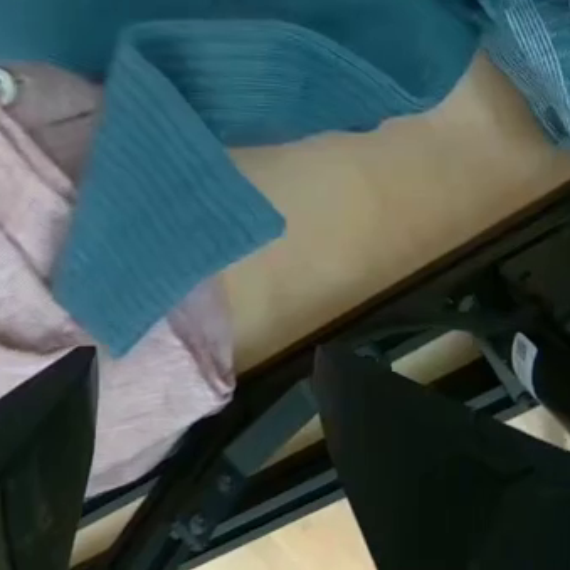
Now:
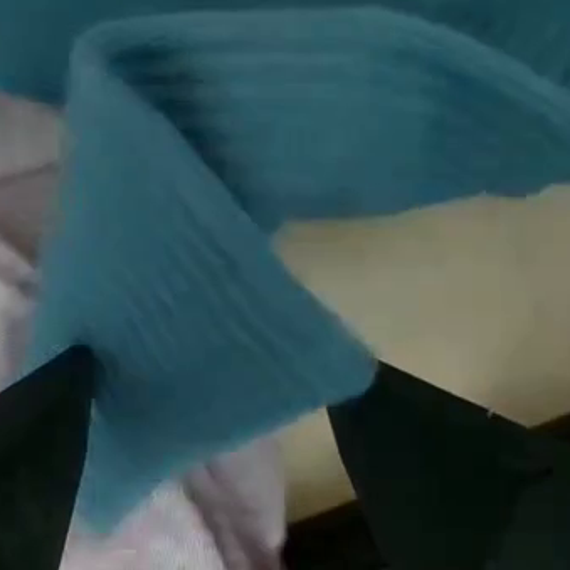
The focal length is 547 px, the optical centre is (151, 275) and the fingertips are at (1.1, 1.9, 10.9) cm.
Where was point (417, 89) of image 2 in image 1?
[296, 63]
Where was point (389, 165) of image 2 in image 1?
[286, 108]
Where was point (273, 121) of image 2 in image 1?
[226, 81]
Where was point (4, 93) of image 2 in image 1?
[54, 69]
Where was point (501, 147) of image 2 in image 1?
[348, 96]
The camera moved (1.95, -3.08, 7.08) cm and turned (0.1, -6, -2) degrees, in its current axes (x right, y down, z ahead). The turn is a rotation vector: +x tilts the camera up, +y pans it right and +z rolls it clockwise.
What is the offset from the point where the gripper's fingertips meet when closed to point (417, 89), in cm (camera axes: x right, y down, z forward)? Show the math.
In image 1: (296, 63)
Lens distortion: small
Corrected for the turn = (296, 63) rotated by (-0.1, 6, 2) degrees = (367, 63)
Disparity in x = 367 - 417 = -50 px
Pixels from centre = 367 - 151 = 216 px
Depth = (focal length * move right - pixels from centre * move ahead) / disparity = (547 * 1.95 - 216 * 7.08) / (-50) = (1066.65 - 1529.28) / (-50) = -462.63 / (-50) = 9.3 cm
Right of the camera = (x - centre x) * depth / focal length = (417 - 151) * 9.3 / 547 = 4.5 cm
Down from the camera = (y - centre y) * depth / focal length = (89 - 275) * 9.3 / 547 = -3.2 cm
Offset = (right, down, depth) - fingertips = (4.5, -3.2, 9.3) - (1.1, 1.9, 10.9) = (3.4, -5.1, -1.6) cm
Between the fingers? no
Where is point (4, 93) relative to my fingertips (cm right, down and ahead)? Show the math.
In image 1: (54, 69)
Lens distortion: small
Corrected for the turn = (54, 69) rotated by (-0.1, 6, 2) degrees = (119, 70)
Disparity in x = 119 - 4 = 115 px
Pixels from centre = 119 - 151 = -32 px
Depth = (focal length * move right - pixels from centre * move ahead) / disparity = (547 * 1.95 - (-32) * 7.08) / 115 = (1066.65 - (-226.56)) / 115 = 1293.21 / 115 = 11.2 cm
Right of the camera = (x - centre x) * depth / focal length = (4 - 151) * 11.2 / 547 = -3.0 cm
Down from the camera = (y - centre y) * depth / focal length = (93 - 275) * 11.2 / 547 = -3.7 cm
Offset = (right, down, depth) - fingertips = (-3.0, -3.7, 11.2) - (1.1, 1.9, 10.9) = (-4.1, -5.6, 0.3) cm
Between the fingers? no
